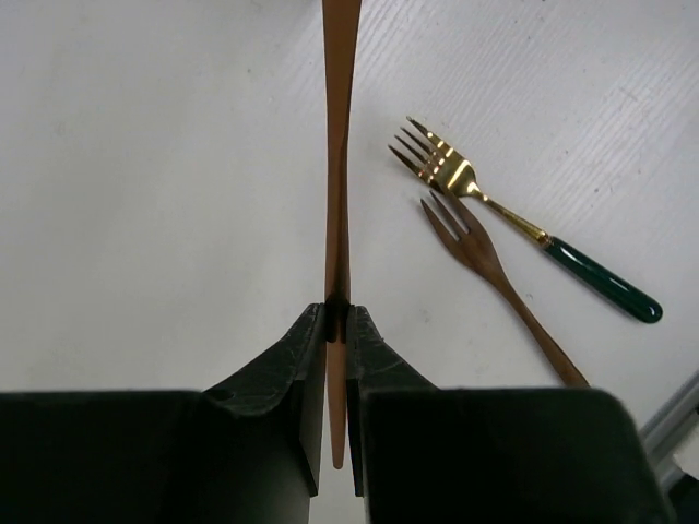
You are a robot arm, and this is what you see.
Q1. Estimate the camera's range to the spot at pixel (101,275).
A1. 26.1cm

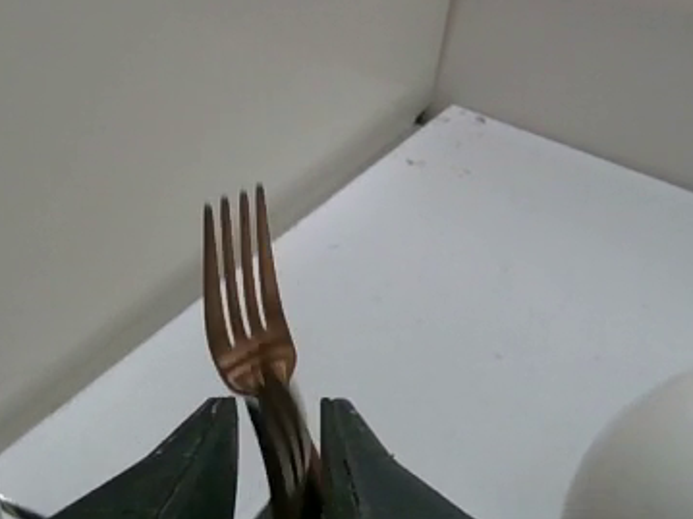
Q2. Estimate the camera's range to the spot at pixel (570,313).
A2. 48.9cm

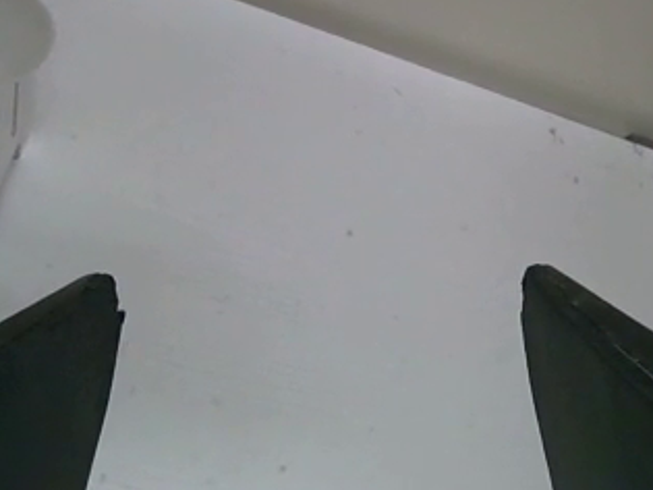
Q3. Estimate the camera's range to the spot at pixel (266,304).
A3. 46.5cm

